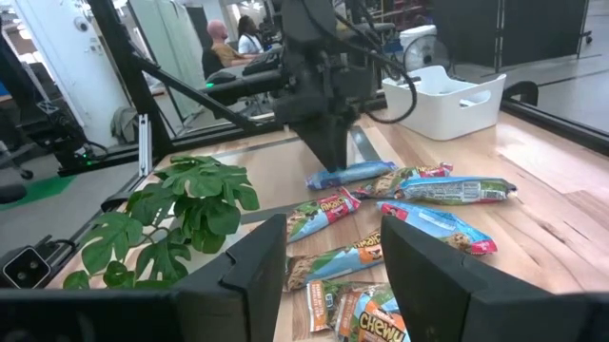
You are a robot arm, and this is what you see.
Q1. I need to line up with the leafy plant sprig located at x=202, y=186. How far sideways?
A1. 0.094 meters to the left, approximately.

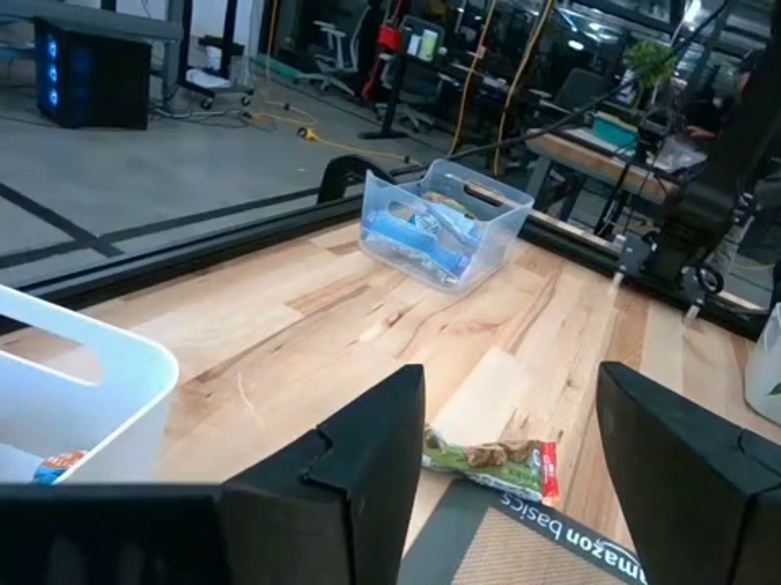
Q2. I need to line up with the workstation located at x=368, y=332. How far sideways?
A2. 0.092 meters to the left, approximately.

